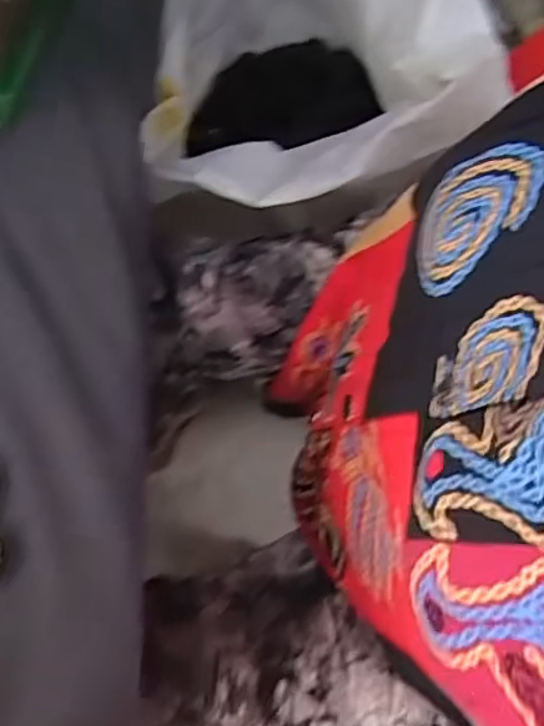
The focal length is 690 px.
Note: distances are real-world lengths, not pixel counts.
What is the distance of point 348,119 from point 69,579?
52.4 centimetres

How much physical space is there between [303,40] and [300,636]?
57.4 centimetres

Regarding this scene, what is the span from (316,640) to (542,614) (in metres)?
0.236

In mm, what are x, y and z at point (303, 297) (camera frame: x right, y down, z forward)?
(21, -47, 482)

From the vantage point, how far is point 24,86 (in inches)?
15.57

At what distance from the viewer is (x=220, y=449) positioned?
82.8 centimetres

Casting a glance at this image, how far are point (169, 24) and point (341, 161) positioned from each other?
288mm

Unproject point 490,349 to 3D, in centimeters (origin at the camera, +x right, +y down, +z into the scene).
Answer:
(8.6, -0.6, 27.8)

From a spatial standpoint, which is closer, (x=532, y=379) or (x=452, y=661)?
(x=532, y=379)

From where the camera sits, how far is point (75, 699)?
0.357m

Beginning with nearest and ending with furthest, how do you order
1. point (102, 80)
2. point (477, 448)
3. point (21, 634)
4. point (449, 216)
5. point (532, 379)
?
1. point (532, 379)
2. point (477, 448)
3. point (449, 216)
4. point (21, 634)
5. point (102, 80)

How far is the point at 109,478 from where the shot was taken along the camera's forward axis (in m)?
0.378

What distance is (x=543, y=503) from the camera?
0.246m

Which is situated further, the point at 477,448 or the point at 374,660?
the point at 374,660

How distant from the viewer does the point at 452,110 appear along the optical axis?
1.511 feet

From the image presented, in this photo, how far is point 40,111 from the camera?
0.402 meters

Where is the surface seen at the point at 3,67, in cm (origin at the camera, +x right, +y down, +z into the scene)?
(-15.8, -17.3, 38.8)

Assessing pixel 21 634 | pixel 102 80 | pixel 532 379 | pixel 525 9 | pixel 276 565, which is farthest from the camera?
pixel 525 9

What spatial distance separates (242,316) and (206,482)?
1.346 ft

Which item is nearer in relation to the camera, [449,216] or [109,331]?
[449,216]

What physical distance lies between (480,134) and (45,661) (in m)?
0.336

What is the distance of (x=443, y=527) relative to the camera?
0.288m

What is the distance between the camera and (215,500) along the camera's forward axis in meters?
0.845
